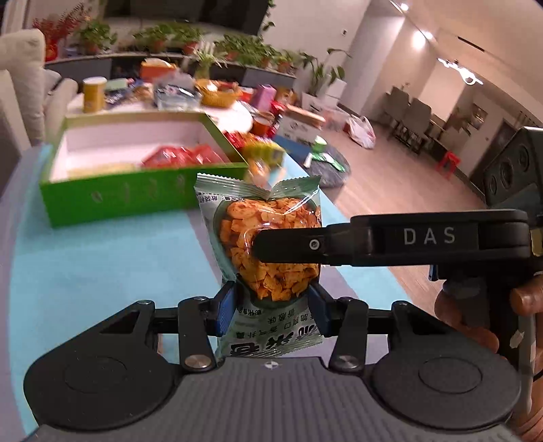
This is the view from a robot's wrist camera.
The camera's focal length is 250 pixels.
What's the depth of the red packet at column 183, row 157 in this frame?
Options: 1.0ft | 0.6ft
1.0ft
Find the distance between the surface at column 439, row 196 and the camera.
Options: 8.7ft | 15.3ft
8.7ft
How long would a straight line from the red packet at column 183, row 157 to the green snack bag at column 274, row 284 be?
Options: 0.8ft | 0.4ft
0.8ft
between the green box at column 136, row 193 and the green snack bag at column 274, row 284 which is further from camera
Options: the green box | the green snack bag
the green box
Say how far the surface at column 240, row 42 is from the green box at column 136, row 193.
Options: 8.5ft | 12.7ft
8.5ft
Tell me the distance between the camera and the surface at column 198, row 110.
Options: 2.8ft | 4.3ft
2.8ft
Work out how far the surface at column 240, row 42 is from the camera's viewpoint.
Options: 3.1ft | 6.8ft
6.8ft
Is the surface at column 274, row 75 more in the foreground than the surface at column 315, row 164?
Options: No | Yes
No
